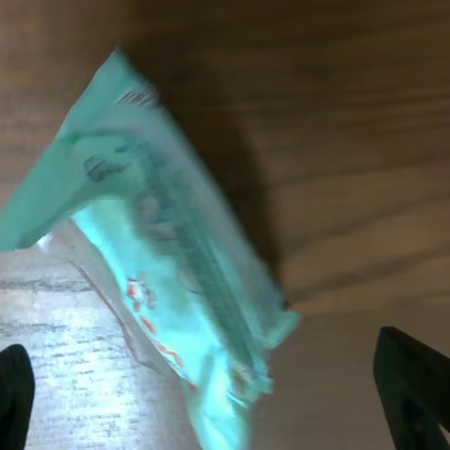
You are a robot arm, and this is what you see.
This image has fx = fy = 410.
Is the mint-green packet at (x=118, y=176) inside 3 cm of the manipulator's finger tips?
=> no
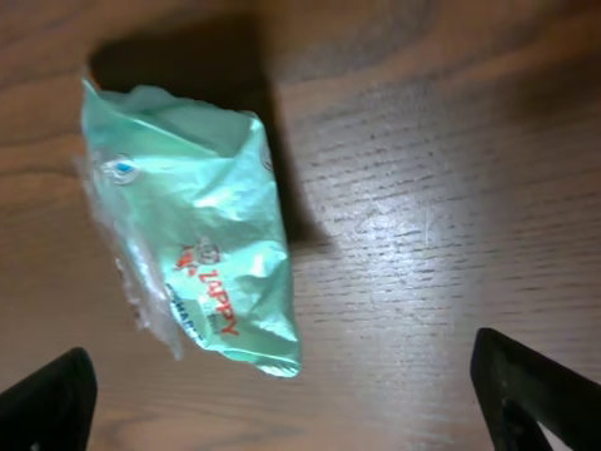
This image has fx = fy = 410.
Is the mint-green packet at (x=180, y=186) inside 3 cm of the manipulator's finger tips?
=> no
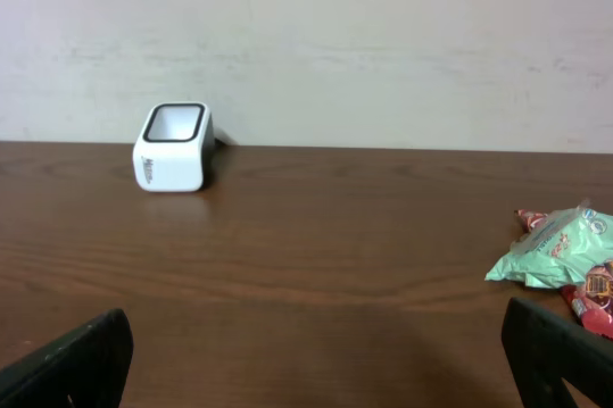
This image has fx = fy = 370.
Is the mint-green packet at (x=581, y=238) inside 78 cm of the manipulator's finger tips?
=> yes
